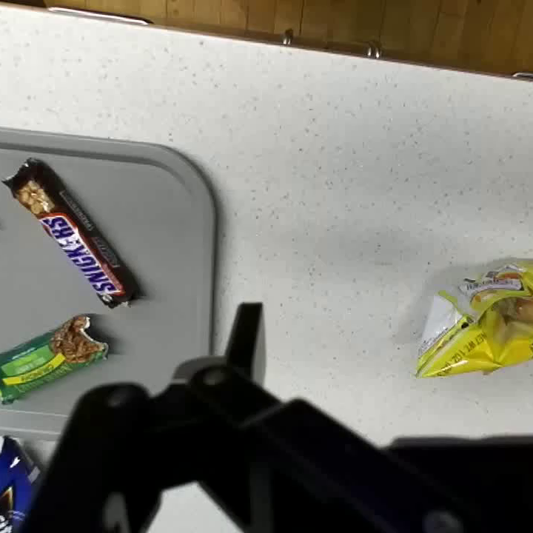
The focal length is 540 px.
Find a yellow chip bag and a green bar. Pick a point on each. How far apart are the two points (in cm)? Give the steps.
Yellow chip bag: at (495, 317), depth: about 40.2 cm
Green bar: at (41, 358), depth: about 47.6 cm
Offset in the image plane: about 37.7 cm
Depth offset = 47.6 - 40.2 = 7.4 cm
Total distance = sqrt(offset in the image plane^2 + depth offset^2) = sqrt(37.7^2 + 7.4^2) = 38.4 cm
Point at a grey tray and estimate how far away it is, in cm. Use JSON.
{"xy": [178, 221], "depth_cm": 44.8}
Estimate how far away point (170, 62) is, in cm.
39.7
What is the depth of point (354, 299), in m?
0.477
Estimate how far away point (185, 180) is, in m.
0.430
